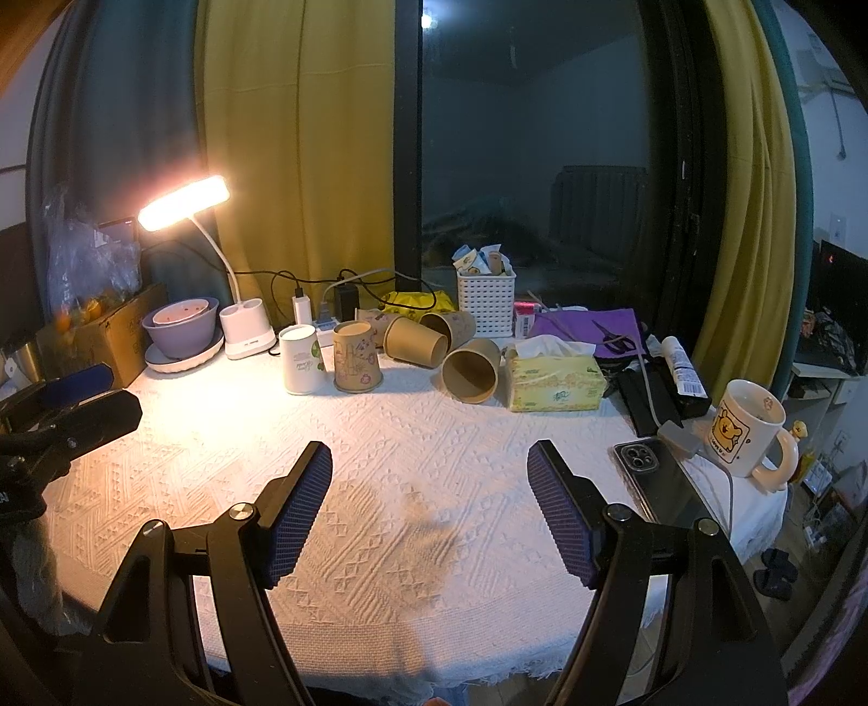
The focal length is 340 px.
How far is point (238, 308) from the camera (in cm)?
55.8
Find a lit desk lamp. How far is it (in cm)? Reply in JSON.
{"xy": [185, 202], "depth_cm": 34.3}
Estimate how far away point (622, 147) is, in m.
0.736
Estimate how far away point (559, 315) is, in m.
0.568
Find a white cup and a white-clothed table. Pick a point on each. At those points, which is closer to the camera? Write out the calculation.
White cup: pixel (300, 360), depth ~ 43.0 cm
White-clothed table: pixel (413, 543), depth ~ 24.7 cm
Comparison: 24.7 < 43.0
Closer to the camera: white-clothed table
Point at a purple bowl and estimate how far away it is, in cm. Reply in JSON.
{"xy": [182, 325], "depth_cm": 45.0}
